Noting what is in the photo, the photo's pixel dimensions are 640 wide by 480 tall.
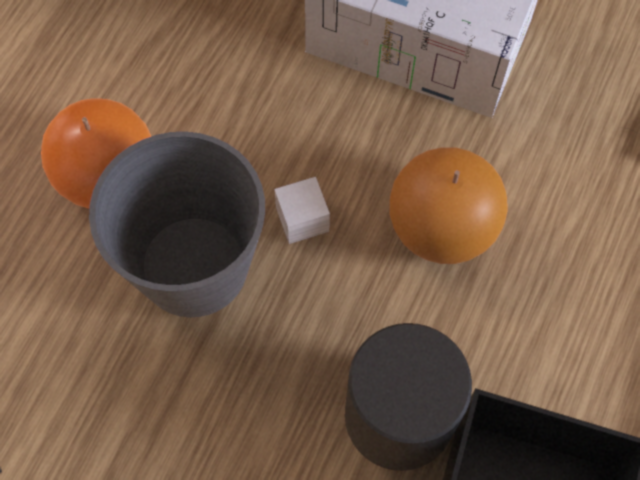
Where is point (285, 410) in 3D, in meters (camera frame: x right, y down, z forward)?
(-0.018, 0.091, 0.555)

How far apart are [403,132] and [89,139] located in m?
0.18

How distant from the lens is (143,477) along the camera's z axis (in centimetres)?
54.1

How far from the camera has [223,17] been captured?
65.3 centimetres

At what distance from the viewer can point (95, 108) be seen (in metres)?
0.56

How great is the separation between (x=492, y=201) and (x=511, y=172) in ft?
0.23

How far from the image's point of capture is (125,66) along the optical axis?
0.64 metres

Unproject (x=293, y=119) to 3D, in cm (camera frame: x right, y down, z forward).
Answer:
(-1.6, -7.2, 62.5)

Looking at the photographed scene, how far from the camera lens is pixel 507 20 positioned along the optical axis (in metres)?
0.58

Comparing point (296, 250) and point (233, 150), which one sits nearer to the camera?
point (233, 150)

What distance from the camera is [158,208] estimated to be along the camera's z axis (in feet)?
1.89

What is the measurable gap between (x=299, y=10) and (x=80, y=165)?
185mm

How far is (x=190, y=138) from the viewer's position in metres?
0.53

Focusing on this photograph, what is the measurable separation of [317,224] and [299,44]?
0.13m

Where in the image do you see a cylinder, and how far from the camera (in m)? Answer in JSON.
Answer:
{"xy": [406, 395], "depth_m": 0.487}

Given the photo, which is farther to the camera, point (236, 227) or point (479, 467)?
point (236, 227)

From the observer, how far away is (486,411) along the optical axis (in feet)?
1.70

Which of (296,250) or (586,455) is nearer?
(586,455)
